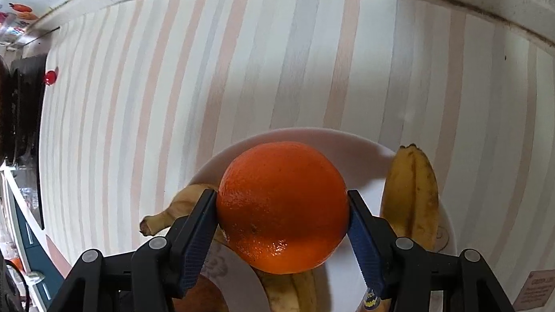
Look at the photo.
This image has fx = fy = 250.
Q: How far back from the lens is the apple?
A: 11.6 cm.
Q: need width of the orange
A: 5.6 cm.
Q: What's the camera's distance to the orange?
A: 9.1 cm.
